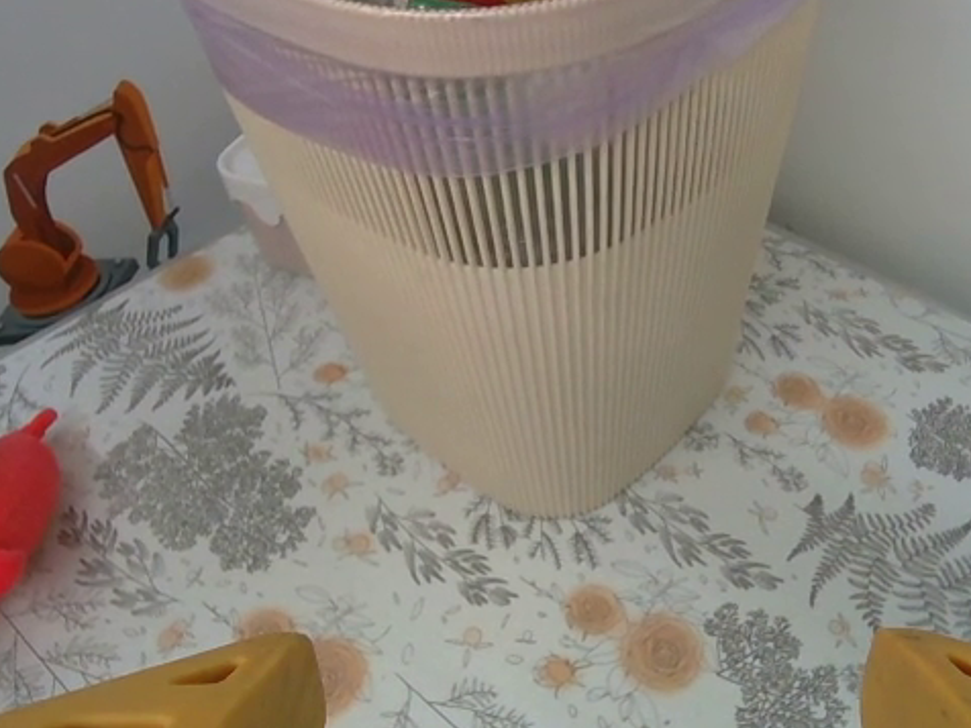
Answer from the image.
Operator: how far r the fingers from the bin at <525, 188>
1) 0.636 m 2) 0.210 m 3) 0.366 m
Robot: 2) 0.210 m
